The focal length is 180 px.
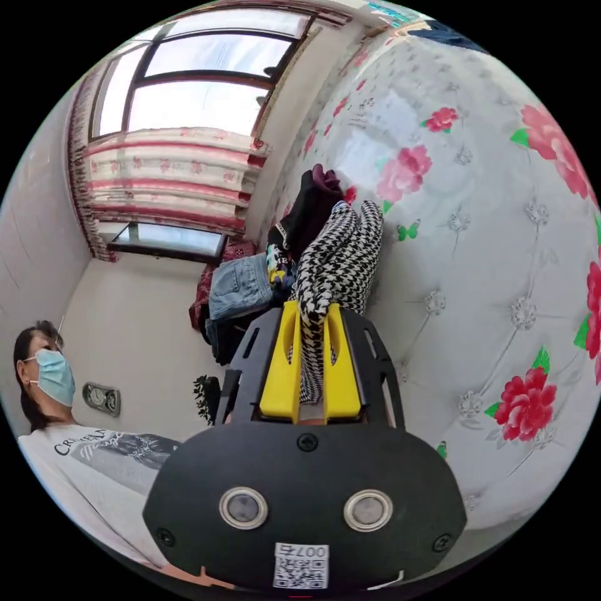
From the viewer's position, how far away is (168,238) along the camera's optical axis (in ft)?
6.051

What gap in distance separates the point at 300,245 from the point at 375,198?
404mm

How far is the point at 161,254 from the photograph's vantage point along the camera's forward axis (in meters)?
1.614

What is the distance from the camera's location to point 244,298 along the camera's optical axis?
2.894 ft

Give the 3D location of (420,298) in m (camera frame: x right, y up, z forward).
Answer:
(0.199, 0.013, 0.260)

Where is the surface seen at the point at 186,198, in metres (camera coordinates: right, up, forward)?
(-1.345, 1.244, 1.554)

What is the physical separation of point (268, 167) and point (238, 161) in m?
0.335

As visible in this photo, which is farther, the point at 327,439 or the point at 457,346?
the point at 457,346

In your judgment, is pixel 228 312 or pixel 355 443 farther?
pixel 228 312

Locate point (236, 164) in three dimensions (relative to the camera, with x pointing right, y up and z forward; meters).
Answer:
(-0.685, 1.469, 1.401)

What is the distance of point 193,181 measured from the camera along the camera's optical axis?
1.430 metres

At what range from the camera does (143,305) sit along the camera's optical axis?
5.652 feet

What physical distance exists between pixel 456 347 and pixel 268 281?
833 millimetres

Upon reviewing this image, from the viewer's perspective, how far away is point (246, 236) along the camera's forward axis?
2220 mm

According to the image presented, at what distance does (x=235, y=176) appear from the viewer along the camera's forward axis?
1529mm

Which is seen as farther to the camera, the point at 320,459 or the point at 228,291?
the point at 228,291

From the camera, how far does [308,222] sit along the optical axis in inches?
25.57

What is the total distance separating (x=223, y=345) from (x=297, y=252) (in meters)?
0.913

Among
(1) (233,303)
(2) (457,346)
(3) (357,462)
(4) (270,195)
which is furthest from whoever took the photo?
(4) (270,195)

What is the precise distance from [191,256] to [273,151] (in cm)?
147.1

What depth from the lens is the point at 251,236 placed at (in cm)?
223.7

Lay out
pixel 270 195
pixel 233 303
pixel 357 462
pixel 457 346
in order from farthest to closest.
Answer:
pixel 270 195 → pixel 233 303 → pixel 457 346 → pixel 357 462
